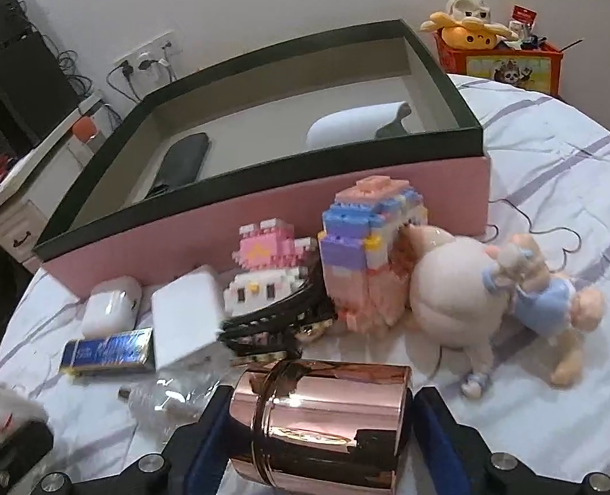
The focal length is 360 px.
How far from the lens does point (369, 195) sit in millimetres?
120

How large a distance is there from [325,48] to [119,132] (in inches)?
8.40

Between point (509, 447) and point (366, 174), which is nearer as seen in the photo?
point (509, 447)

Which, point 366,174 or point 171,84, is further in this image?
point 171,84

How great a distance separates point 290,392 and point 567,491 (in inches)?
3.22

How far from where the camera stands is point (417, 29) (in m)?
0.92

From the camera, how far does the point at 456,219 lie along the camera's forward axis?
0.517ft

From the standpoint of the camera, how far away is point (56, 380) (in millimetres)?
187

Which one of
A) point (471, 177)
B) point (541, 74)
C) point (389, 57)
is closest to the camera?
point (471, 177)

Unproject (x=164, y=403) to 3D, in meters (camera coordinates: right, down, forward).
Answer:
(-0.063, 0.066, 0.137)

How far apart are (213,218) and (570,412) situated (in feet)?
0.58

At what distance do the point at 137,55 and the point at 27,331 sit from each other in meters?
1.12

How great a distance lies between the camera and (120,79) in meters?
1.06

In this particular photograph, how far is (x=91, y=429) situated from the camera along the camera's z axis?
15.3 centimetres

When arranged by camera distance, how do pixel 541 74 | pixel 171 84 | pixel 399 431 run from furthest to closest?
pixel 541 74 → pixel 171 84 → pixel 399 431

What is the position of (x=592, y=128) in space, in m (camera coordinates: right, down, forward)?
(0.211, -0.102, 0.192)

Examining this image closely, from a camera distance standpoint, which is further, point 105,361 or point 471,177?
point 105,361

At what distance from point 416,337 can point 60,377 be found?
0.22m

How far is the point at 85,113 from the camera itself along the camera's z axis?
3.373ft

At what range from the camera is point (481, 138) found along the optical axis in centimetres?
12.8

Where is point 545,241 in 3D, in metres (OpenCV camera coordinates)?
(0.117, -0.007, 0.146)

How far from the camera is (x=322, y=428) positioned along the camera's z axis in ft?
0.29

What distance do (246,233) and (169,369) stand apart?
7.2cm
